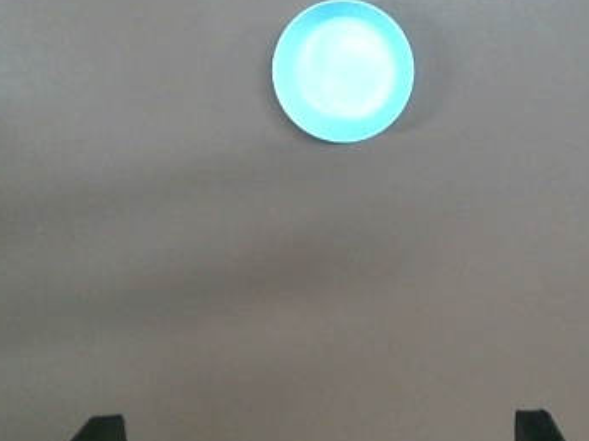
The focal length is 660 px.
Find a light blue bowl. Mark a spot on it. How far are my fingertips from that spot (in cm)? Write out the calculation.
Where the fingertips would meet: at (321, 423), depth ≈ 16.4 cm
Light blue bowl: at (344, 60), depth ≈ 58.4 cm
Forward = object depth - fingertip depth = 58.4 - 16.4 = 42.0 cm
Right of the fingertips ≈ -0.7 cm
Down from the fingertips ≈ -16.8 cm
Straight-line distance = √(forward² + right² + down²) = √(42.0² + (-0.7)² + (-16.8)²) = 45.2 cm
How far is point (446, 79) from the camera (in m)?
0.60
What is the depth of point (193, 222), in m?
0.63
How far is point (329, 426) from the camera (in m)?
0.67
